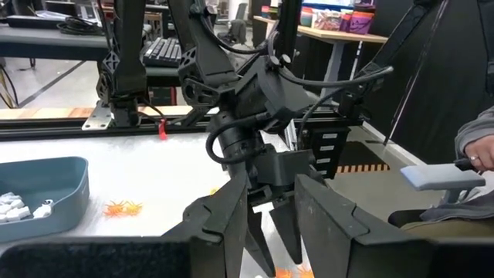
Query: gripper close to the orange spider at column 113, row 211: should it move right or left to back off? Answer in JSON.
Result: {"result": "right"}
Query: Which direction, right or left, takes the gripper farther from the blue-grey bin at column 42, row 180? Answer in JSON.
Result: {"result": "right"}
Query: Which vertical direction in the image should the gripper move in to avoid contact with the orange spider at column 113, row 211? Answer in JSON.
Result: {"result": "up"}
